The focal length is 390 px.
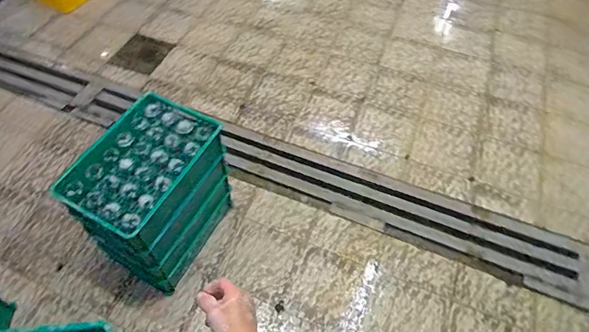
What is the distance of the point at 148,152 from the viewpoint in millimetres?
1307

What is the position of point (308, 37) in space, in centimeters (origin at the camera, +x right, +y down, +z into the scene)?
(8.8, -82.3, 251.1)

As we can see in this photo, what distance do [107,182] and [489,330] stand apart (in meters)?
1.49

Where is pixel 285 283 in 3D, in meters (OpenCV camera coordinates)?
(-0.040, 0.472, 1.591)

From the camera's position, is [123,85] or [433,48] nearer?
[123,85]

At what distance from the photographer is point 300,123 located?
206.9 cm

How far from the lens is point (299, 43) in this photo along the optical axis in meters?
2.46

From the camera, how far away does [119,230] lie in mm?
1117

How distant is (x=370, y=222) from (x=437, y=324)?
0.46 meters

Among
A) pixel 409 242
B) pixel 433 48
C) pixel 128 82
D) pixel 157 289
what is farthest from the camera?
pixel 433 48

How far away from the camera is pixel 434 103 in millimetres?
2210

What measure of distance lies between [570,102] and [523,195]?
0.74m

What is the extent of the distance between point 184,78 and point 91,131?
58.0 centimetres

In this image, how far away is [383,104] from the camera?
2178 mm

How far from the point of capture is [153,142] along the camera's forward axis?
1.32m

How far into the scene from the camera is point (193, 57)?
2.29m

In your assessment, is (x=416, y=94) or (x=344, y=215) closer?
(x=344, y=215)

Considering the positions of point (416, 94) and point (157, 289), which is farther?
point (416, 94)

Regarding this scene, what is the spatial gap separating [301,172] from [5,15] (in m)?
1.91

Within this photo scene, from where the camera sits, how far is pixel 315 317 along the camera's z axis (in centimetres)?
153.4

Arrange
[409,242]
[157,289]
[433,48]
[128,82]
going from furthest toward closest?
[433,48], [128,82], [409,242], [157,289]

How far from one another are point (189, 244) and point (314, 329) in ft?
1.88

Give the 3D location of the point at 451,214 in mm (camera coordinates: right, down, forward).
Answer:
(700, 216, 1828)
